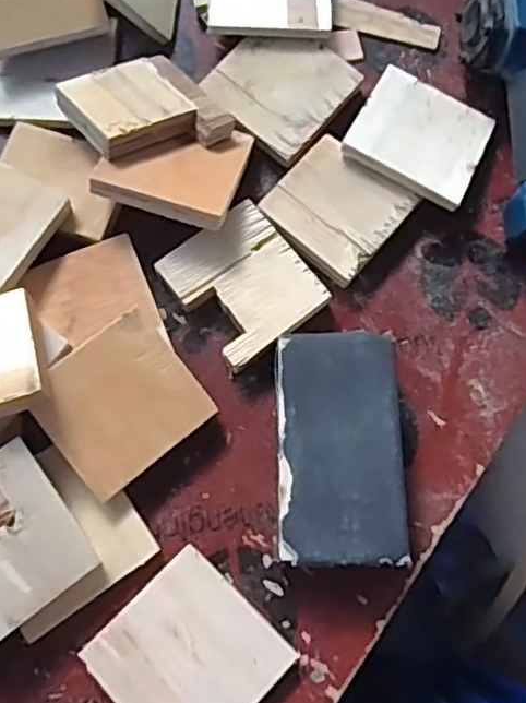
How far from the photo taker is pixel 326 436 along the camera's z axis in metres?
0.43

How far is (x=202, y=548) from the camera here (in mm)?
445

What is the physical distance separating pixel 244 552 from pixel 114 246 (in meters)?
0.22

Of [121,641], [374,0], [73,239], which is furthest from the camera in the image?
[374,0]

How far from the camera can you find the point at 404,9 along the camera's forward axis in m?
0.54

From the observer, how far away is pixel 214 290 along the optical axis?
0.47 metres

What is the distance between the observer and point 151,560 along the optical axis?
0.44 m

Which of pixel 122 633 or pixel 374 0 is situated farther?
pixel 374 0

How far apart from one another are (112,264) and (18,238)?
0.06 metres

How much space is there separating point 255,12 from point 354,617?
41.8 cm

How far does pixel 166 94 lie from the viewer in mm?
471

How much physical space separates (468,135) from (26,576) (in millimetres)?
410

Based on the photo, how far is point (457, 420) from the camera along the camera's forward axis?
0.47m

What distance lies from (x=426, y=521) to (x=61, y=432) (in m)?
0.23

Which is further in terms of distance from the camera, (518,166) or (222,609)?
(518,166)

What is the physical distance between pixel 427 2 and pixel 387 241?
20.9cm

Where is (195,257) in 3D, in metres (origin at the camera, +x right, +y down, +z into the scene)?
(-0.045, -0.064, 0.467)

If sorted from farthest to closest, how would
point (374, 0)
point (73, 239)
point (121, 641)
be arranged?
point (374, 0) > point (73, 239) > point (121, 641)

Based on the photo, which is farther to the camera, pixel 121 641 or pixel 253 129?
pixel 253 129

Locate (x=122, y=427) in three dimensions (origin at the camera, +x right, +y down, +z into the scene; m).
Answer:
(-0.086, 0.046, 0.434)

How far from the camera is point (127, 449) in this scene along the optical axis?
0.43m

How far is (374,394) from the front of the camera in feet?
1.42

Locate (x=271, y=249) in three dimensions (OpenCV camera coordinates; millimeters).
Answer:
(5, -70, 472)
